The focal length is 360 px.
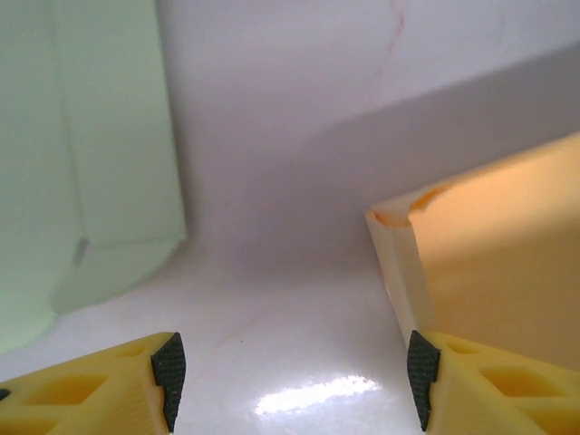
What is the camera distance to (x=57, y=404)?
2.49 inches

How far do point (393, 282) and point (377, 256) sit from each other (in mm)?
15

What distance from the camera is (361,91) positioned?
13.0 cm

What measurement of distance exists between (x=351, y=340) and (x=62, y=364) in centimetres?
9.7

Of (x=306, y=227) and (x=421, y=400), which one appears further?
(x=306, y=227)

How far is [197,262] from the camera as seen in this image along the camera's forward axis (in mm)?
134

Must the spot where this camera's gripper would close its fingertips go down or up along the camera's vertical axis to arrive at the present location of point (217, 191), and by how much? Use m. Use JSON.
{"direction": "up", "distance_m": 0.044}

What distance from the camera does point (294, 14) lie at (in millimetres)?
128

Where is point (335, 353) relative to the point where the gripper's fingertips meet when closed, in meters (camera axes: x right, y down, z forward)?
(0.016, 0.018, 0.044)

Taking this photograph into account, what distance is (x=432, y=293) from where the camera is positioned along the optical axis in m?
0.136

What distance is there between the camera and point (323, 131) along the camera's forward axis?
0.131m

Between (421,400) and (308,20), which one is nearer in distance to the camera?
(421,400)

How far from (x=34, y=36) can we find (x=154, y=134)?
55 millimetres

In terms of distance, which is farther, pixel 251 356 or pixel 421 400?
pixel 251 356

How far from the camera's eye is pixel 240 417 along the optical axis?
0.139m

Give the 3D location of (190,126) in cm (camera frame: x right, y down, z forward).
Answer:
(-3.7, -3.3, 13.0)

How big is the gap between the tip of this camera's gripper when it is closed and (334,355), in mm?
50

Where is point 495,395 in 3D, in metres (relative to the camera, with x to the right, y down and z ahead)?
(0.035, 0.031, 0.060)

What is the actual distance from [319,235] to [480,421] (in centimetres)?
8.2

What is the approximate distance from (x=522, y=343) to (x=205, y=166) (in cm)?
14.0

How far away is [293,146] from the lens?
0.131 m

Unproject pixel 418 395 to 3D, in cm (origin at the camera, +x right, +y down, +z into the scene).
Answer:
(3.2, 4.5, 8.9)

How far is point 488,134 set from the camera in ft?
0.432

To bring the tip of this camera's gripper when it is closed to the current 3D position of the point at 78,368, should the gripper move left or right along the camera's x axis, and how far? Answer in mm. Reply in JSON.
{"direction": "left", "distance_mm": 45}

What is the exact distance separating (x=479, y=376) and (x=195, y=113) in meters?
0.117
